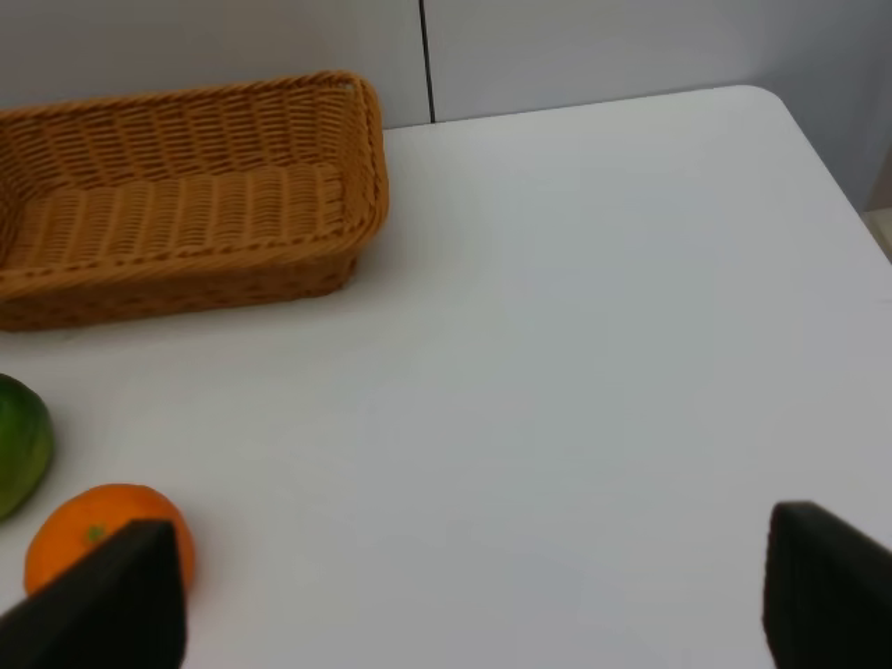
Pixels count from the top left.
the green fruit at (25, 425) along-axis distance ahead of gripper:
29 cm
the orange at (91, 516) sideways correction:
Left: 15 cm
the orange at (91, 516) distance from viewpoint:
38 cm
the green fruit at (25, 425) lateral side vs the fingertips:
Left
